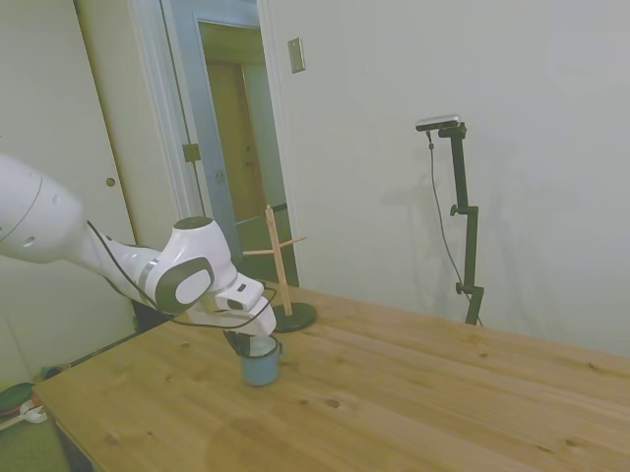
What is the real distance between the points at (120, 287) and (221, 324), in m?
0.215
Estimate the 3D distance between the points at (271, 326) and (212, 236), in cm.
21.8
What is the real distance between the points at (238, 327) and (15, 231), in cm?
43.5
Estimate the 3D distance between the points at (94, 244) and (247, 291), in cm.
26.9
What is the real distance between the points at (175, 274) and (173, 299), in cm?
4.0
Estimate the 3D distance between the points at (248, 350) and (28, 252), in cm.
49.9
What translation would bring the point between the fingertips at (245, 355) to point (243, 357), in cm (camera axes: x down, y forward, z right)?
0.0, -1.4, -0.2
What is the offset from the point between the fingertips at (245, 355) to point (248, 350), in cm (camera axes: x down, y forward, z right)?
-1.4, -1.0, 0.8
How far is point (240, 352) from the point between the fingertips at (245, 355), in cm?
2.4
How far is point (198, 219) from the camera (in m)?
0.693
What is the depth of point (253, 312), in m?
0.727
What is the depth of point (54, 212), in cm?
46.0
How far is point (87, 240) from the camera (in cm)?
60.5
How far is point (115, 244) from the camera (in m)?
0.660
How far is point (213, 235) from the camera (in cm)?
68.3
